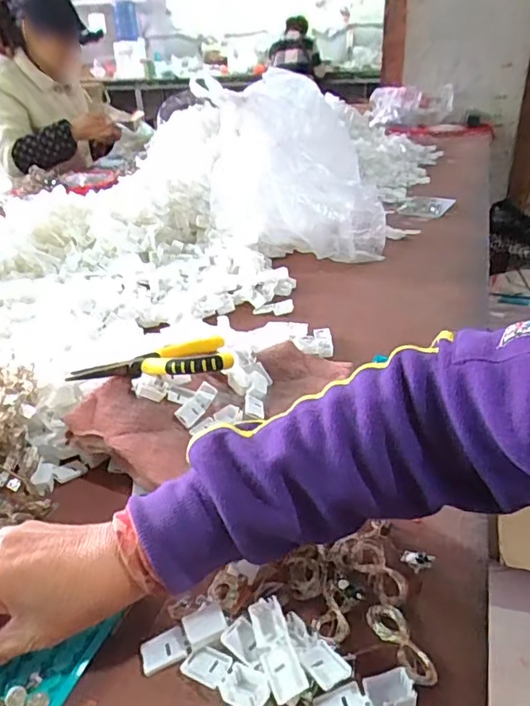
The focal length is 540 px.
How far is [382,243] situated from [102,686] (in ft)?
2.572

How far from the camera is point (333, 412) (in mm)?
327

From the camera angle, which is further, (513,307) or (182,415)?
(513,307)

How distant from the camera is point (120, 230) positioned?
2.935 feet

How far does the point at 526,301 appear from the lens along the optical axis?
2352 mm

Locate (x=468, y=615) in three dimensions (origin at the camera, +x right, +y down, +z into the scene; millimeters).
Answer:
(132, 171, 349)

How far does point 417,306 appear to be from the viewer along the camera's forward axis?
2.465ft

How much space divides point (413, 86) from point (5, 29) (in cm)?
159.6

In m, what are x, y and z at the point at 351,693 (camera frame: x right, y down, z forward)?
(0.049, 0.191, 0.301)

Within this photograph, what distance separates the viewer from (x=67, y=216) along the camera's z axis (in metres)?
0.936

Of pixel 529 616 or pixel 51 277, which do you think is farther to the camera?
pixel 529 616

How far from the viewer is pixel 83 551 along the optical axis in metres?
0.304

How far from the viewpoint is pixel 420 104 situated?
235.2cm

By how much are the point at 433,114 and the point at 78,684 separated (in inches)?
94.27

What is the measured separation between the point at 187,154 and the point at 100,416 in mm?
821

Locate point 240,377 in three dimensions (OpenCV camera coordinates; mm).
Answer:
(-25, 25, 547)

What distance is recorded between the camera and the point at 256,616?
0.334 m

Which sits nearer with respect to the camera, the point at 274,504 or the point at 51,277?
the point at 274,504

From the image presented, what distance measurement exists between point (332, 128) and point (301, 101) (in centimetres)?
8.7

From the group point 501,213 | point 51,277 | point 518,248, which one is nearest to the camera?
point 51,277

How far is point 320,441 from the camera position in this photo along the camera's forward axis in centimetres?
31.6

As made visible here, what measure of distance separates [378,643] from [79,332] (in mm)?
490

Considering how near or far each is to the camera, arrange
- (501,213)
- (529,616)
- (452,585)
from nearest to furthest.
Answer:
1. (452,585)
2. (529,616)
3. (501,213)
